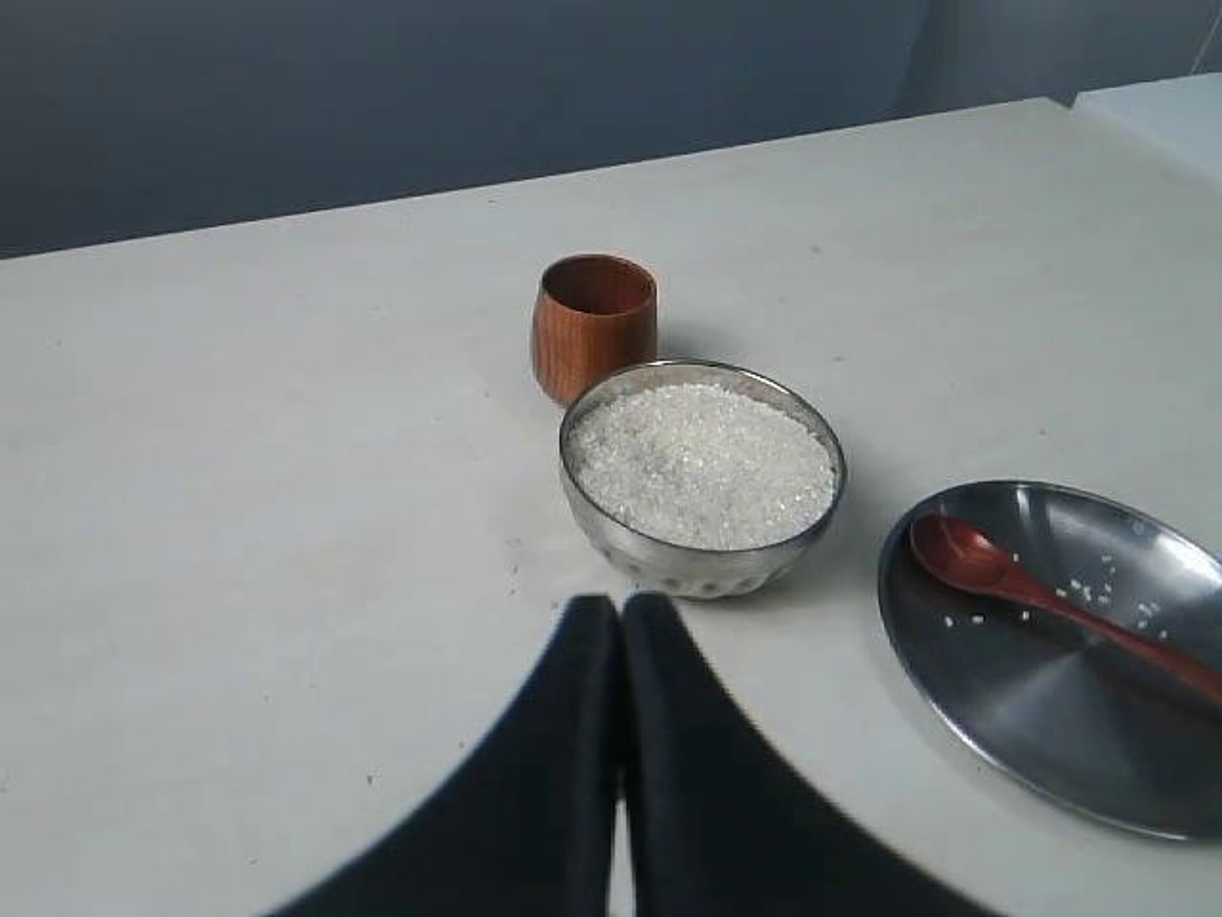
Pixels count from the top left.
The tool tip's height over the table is 267 millimetres.
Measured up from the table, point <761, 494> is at 56 millimetres.
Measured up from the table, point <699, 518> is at 59 millimetres.
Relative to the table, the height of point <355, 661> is 0 millimetres.
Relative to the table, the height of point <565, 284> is 65 millimetres.
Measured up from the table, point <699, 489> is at 53 millimetres.
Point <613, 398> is 55 millimetres above the table.
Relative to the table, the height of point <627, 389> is 56 millimetres.
